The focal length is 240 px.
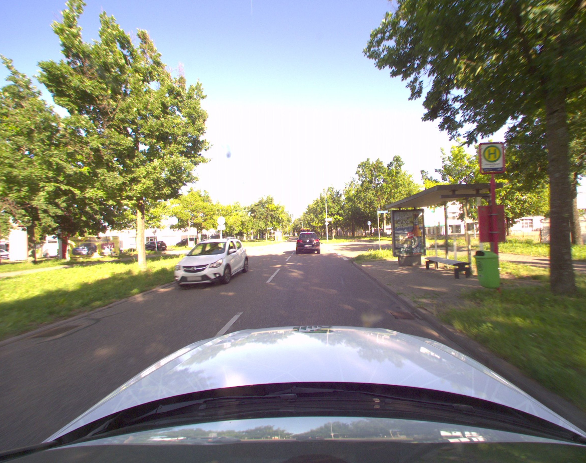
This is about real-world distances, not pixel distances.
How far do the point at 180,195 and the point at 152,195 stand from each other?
1.93 m

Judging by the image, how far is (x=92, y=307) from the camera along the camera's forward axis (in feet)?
20.2

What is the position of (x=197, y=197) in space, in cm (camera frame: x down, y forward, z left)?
(-542, 4062, 1514)

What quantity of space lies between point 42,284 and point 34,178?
382 centimetres

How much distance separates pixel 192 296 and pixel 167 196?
25.1ft

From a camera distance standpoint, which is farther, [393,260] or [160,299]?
[393,260]

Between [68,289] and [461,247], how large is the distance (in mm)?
19522

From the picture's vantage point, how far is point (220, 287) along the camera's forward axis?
7.78m

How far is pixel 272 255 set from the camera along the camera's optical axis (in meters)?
18.4

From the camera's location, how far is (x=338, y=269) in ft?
33.9

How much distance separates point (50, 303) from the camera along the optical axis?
20.9ft

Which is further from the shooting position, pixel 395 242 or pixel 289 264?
pixel 289 264

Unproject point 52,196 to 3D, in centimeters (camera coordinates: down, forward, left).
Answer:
(-136, 1039, 946)

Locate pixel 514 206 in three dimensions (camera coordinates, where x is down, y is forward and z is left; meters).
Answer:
(-2.88, 26.84, -25.86)

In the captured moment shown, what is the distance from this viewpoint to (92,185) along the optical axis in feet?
36.2

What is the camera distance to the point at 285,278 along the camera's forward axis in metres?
8.65

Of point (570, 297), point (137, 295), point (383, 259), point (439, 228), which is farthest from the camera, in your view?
point (383, 259)

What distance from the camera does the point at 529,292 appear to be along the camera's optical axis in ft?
14.6

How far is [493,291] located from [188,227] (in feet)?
132

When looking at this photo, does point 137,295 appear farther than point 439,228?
No

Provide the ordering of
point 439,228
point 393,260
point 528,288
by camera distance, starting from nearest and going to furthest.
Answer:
point 528,288
point 439,228
point 393,260

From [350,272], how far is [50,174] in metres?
12.0

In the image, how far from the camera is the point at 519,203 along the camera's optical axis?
26.8 m
